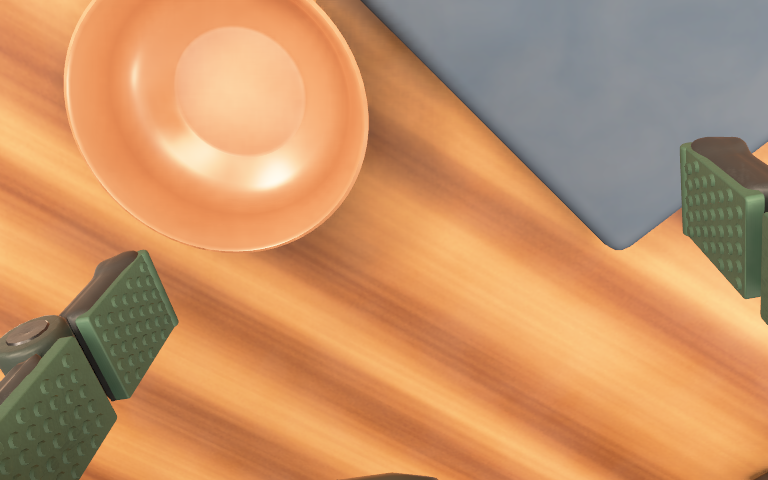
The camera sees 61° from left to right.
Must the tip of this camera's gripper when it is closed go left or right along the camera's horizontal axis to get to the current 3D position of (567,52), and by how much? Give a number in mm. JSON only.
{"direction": "right", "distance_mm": 66}

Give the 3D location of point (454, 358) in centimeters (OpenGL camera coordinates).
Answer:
(3.9, -6.5, -35.9)

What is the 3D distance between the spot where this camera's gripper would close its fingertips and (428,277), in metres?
0.166

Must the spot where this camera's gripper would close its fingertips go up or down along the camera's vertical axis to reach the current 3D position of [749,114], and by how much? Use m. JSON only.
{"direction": "up", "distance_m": 0.051}

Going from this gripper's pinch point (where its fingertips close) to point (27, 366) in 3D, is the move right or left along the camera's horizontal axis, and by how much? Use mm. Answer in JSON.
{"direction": "left", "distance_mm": 79}

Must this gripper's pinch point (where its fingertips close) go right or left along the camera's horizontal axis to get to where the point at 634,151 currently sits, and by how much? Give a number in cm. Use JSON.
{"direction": "right", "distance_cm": 9.8}

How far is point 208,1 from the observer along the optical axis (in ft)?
0.880

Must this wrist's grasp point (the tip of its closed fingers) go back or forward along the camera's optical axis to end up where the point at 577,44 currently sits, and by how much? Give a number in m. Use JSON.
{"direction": "forward", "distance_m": 0.082}

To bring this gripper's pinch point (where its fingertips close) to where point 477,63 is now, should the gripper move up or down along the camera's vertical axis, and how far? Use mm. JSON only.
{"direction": "up", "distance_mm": 70}

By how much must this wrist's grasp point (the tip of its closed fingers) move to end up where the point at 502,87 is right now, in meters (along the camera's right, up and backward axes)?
(0.042, 0.061, -0.091)

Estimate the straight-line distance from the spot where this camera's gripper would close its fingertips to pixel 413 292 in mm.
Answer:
171

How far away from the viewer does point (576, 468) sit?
1.284 ft

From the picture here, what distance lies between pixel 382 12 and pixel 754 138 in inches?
6.29

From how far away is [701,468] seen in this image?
38.7cm

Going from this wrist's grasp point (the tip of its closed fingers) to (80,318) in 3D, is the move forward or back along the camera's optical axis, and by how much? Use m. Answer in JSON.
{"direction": "back", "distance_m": 0.024}

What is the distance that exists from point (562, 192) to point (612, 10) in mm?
76

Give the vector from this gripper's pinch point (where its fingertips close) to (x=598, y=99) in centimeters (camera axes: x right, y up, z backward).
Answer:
(8.0, 5.7, -9.1)

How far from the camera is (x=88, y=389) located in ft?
0.466

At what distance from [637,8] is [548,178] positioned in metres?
0.074

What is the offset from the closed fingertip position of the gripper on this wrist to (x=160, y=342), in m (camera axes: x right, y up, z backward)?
(-0.066, -0.028, -0.003)
